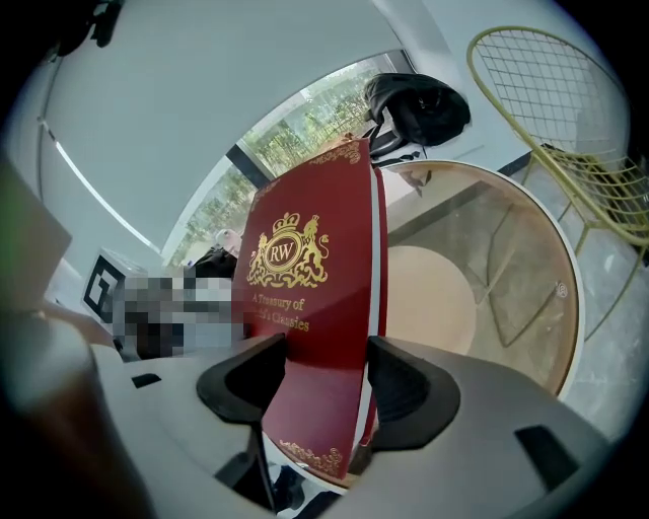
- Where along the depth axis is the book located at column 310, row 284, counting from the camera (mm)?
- around 97mm
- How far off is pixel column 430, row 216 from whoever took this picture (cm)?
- around 39.9cm
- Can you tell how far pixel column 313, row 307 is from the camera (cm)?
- around 9.4cm
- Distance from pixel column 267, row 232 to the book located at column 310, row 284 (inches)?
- around 2.4in
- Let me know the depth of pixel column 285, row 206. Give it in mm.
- around 120mm
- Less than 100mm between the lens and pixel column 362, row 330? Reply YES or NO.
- YES
